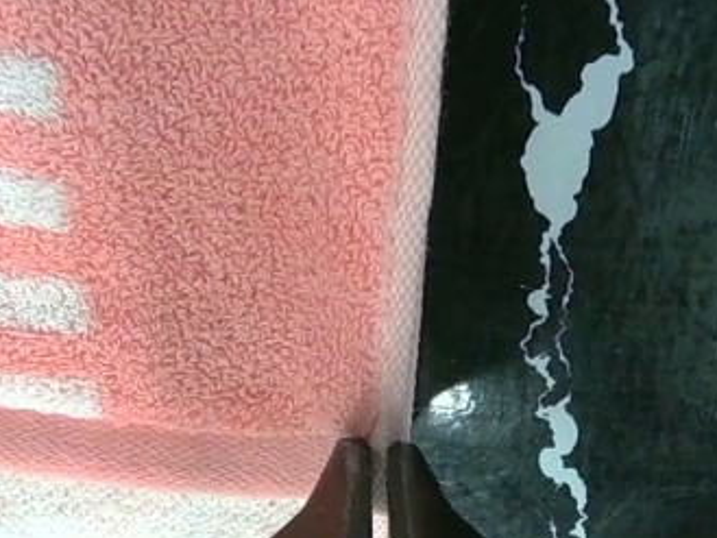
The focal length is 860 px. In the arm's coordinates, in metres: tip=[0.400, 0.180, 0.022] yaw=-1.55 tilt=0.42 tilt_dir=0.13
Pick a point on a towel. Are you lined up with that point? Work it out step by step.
Towel: at (64, 101)
Going straight down, the gripper lands at: (382, 441)
Gap right in the image ≈ -0.046 m
Gap up in the image ≈ 0.061 m
Image right, in the arm's axes = (cos(yaw), sin(yaw)) = (cos(-1.55), sin(-1.55)) = (0.021, -1.000)
Image up, in the arm's axes = (-sin(yaw), cos(yaw)) = (1.000, 0.021)
Move = gap right × image right + gap up × image up = -0.046 × (0.021, -1.000) + 0.061 × (1.000, 0.021) = (0.060, 0.047) m
Target = tip + move = (0.400, 0.180) + (0.060, 0.047) = (0.460, 0.227) m
Length of the move = √(0.060² + 0.047²) = 0.076 m
Lined up (within 0.02 m)? 0.076 ≥ 0.02, so no
